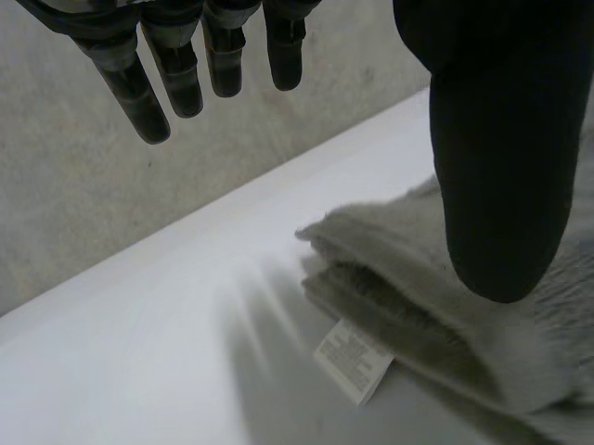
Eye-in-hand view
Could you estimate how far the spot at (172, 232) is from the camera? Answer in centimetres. 58.3
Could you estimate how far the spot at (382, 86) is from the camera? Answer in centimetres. 68.7
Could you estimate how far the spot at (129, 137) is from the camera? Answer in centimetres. 57.5
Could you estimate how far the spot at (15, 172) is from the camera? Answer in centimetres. 53.8
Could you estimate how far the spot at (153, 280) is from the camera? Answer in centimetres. 44.4
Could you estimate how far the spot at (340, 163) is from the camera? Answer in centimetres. 52.8
